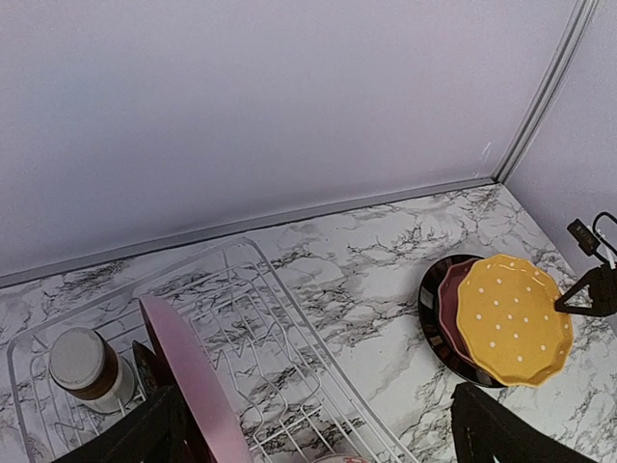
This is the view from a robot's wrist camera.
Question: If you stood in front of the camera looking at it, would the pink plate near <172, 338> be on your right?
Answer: yes

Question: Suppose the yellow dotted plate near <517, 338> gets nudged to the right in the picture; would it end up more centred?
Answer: no

